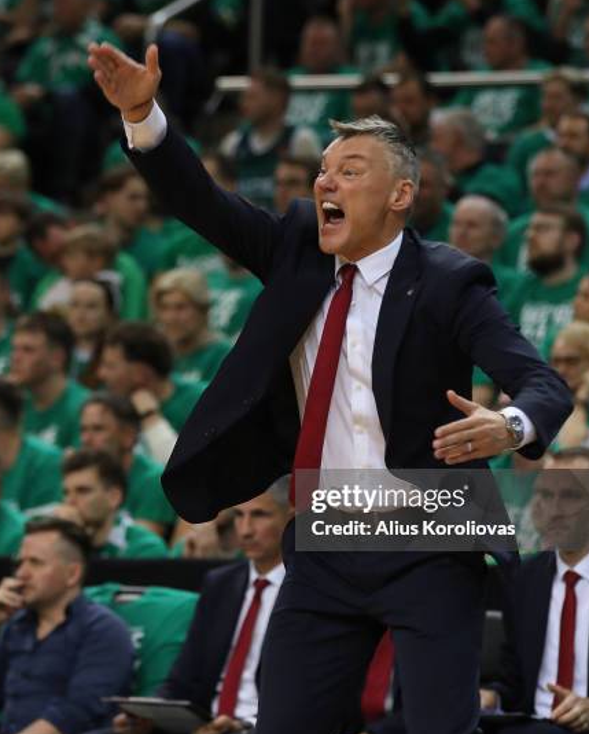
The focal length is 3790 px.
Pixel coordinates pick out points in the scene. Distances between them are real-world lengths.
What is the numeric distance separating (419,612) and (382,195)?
109 cm

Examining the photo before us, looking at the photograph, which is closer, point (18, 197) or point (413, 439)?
point (413, 439)

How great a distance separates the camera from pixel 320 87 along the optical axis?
2477 centimetres

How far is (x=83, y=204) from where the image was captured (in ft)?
86.3

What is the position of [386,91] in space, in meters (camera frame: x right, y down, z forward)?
(0.56, -1.67, 22.95)

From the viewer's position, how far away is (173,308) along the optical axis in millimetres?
19548

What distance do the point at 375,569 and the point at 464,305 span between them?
26.4 inches

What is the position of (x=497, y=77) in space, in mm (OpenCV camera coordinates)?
(1265, -1799, 23592)

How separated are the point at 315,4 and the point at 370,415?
18.6 metres

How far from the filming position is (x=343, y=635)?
909cm

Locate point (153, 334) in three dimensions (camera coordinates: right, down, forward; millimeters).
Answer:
(-687, -157, 18408)

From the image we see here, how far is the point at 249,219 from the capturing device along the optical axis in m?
9.41

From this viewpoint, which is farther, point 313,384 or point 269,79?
point 269,79

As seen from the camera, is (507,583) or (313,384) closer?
(313,384)

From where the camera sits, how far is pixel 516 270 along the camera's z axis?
19748mm

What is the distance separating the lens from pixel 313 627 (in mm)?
9085

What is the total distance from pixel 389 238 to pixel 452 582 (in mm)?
951

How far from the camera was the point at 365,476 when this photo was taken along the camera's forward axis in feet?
30.0

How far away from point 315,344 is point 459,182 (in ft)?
42.0

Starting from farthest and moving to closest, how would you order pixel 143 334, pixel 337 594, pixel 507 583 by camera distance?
1. pixel 143 334
2. pixel 507 583
3. pixel 337 594

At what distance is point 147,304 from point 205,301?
207 cm

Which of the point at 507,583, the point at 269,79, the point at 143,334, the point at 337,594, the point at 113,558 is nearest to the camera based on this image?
the point at 337,594

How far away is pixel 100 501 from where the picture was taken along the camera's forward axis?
15728 mm
